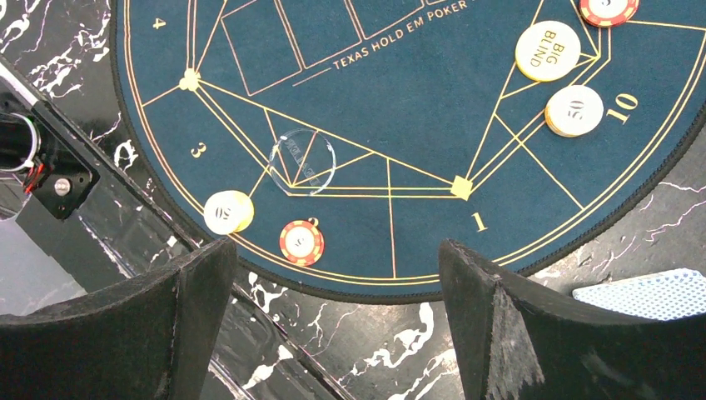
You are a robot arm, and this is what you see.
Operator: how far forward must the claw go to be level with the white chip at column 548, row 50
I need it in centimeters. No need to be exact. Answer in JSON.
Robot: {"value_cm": 21}
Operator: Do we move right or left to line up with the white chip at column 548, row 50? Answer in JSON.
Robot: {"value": "right"}
